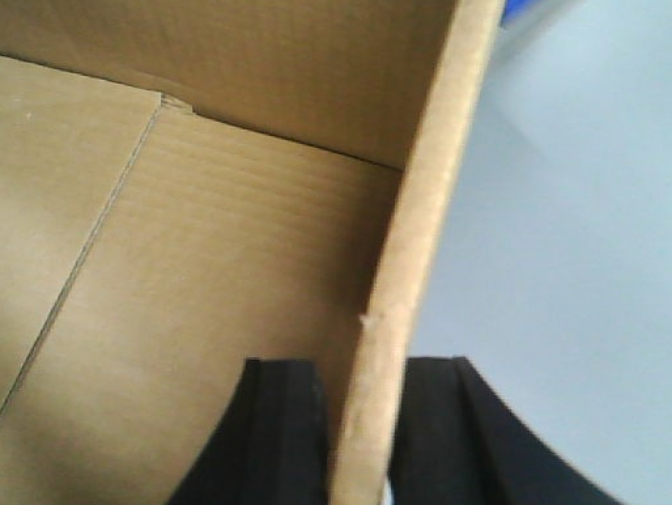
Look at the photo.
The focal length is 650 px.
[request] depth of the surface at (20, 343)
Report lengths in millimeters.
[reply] 299mm from the camera.
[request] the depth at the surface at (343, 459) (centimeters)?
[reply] It's 8.8cm away.
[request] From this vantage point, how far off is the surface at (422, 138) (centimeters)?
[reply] It's about 10.8cm away.
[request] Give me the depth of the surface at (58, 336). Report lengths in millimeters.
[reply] 297mm.
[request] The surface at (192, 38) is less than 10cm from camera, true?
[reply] No
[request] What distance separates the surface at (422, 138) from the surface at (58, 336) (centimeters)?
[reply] 24.2cm or so.
